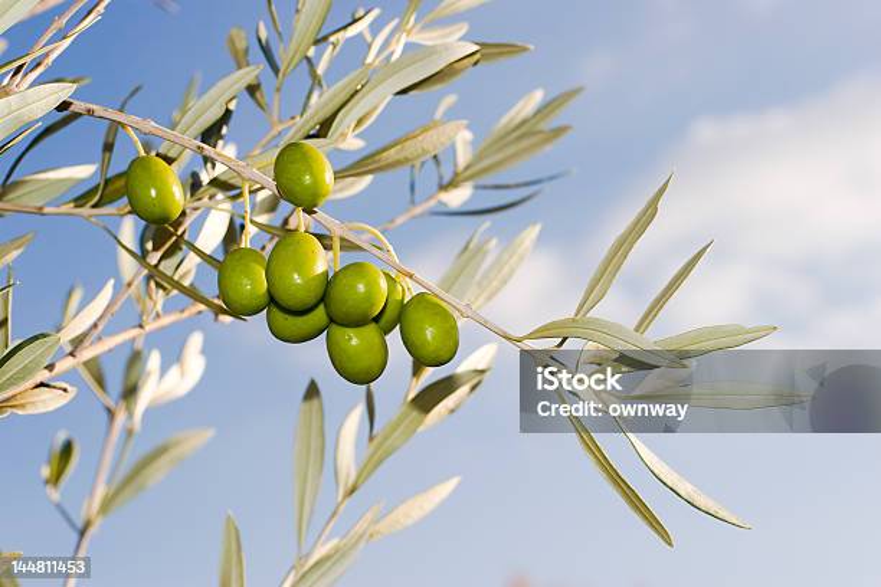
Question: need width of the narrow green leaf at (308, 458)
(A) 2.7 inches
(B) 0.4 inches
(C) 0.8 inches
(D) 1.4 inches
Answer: B

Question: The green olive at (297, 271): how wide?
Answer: 0.8 inches

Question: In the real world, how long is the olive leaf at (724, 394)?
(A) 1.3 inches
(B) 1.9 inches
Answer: B

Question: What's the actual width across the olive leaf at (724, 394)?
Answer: 0.3 inches

